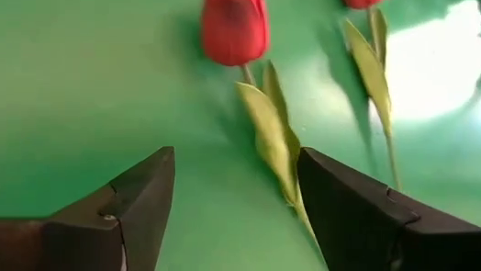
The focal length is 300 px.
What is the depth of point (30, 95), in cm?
12.8
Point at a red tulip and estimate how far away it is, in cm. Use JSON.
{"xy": [235, 27], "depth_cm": 15.3}
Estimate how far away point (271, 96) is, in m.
0.19
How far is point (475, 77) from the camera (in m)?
0.39
